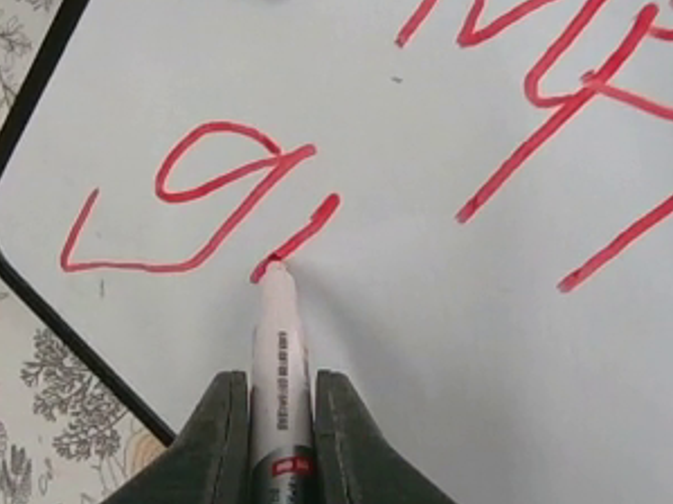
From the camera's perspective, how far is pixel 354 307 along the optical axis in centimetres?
19.3

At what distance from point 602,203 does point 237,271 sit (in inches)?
3.25

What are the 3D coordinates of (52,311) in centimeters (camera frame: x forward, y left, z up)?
(23.3, 7.6, -1.6)

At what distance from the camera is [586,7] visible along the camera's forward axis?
0.516 ft

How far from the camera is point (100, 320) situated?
226 mm

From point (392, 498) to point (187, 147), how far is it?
127mm

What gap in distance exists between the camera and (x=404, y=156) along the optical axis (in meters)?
0.179

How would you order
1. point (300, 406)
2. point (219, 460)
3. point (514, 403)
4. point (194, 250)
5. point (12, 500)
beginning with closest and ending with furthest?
point (219, 460) < point (300, 406) < point (514, 403) < point (194, 250) < point (12, 500)

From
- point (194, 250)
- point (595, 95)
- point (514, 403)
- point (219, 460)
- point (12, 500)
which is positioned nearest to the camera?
point (219, 460)

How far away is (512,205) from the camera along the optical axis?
0.173 meters

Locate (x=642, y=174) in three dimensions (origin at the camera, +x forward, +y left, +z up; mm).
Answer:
(161, -55, 14)

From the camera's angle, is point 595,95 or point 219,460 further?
point 595,95

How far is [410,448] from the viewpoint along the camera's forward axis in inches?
7.72

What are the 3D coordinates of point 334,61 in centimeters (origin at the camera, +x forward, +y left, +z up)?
(18.0, 0.1, 3.8)

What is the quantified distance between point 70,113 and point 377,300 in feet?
0.287

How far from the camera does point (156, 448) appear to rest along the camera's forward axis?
27.2 cm

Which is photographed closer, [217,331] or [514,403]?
[514,403]

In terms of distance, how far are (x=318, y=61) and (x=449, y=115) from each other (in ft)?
0.097

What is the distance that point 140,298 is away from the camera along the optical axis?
218 mm

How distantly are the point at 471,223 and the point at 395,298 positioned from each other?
0.024 meters

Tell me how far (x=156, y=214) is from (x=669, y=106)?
11.5cm

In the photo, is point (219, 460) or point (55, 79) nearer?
point (219, 460)

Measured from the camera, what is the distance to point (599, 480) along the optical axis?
0.179 m
